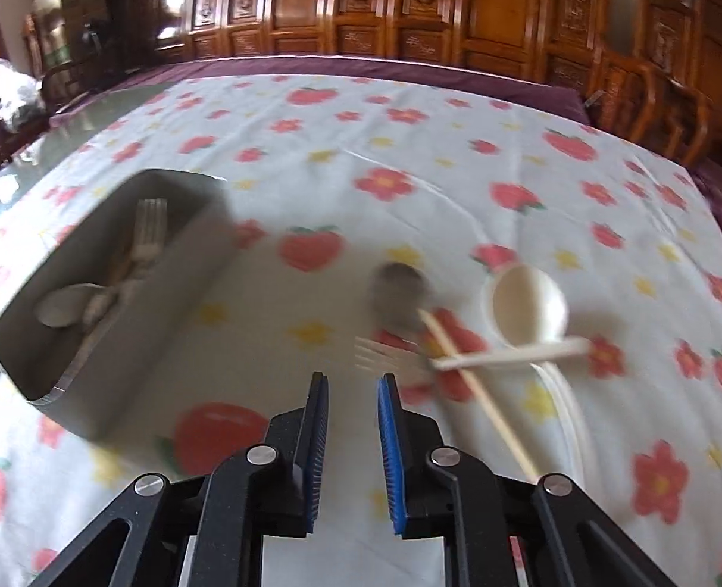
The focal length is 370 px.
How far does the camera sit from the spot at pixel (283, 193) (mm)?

329

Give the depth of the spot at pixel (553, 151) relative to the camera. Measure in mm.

392

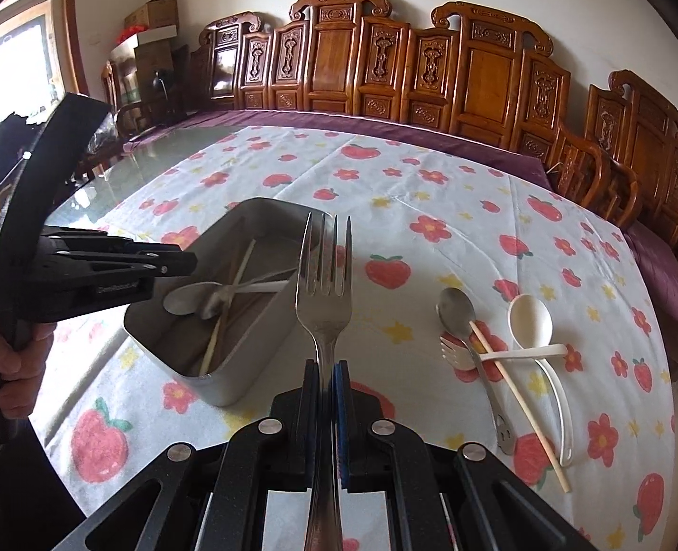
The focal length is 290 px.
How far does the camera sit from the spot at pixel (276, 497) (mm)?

156

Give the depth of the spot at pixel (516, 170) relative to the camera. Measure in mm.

825

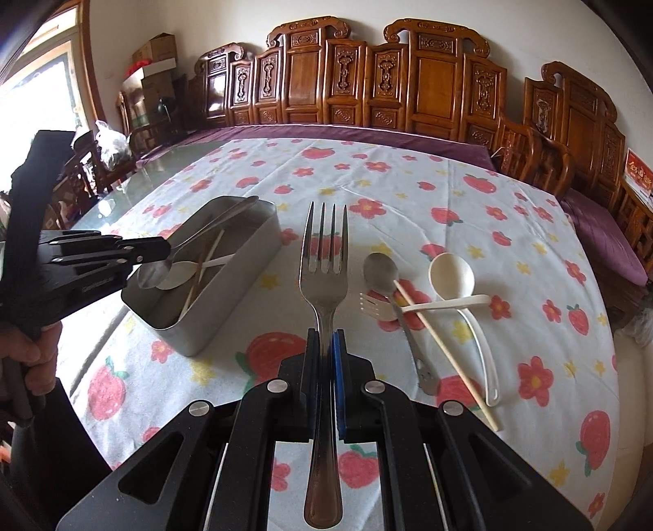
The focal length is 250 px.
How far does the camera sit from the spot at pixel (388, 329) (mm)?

239

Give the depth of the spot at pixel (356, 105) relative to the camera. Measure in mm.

1063

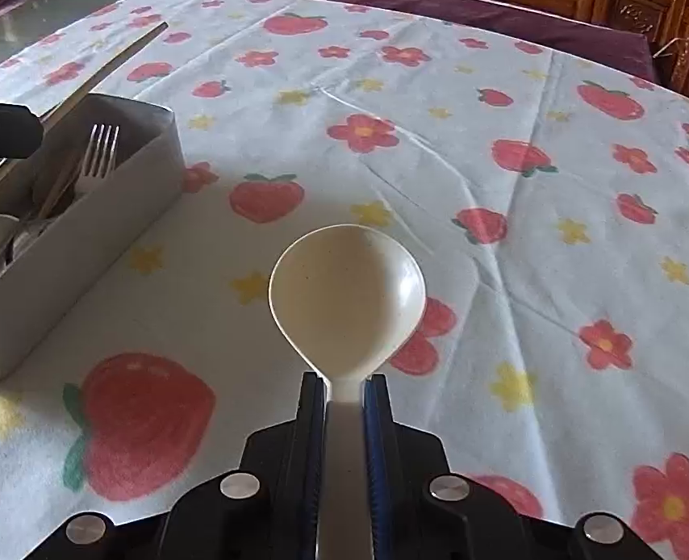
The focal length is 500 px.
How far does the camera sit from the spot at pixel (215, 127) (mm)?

386

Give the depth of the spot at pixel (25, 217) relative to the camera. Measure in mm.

310

